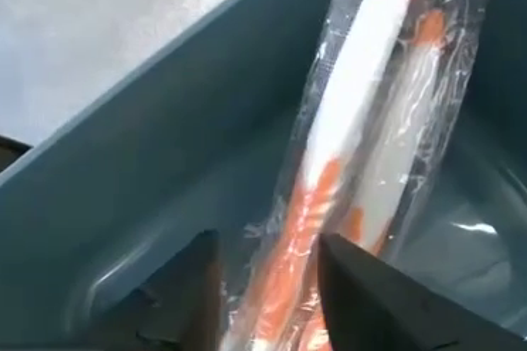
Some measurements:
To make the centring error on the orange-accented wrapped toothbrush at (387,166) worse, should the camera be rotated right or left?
left

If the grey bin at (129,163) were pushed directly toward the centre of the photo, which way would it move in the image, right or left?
right

